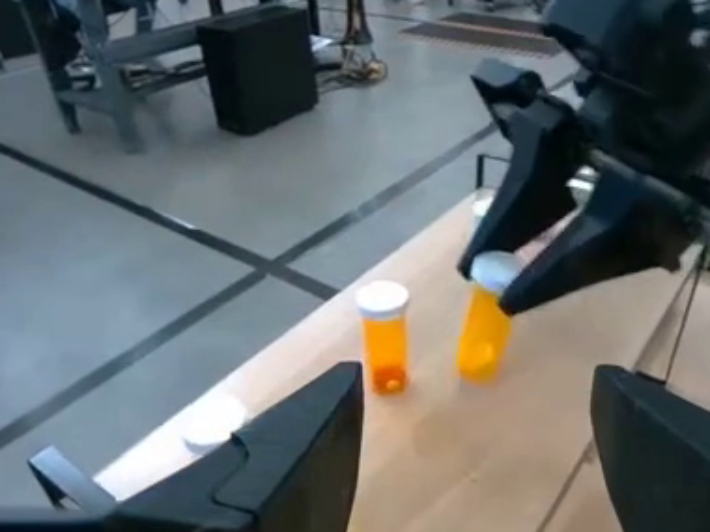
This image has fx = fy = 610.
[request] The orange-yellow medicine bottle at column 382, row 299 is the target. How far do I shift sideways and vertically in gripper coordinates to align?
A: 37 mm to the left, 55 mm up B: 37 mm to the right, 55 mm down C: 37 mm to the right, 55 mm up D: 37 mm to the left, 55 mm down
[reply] D
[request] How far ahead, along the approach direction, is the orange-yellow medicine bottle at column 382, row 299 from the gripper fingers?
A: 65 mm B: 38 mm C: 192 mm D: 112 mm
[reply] C
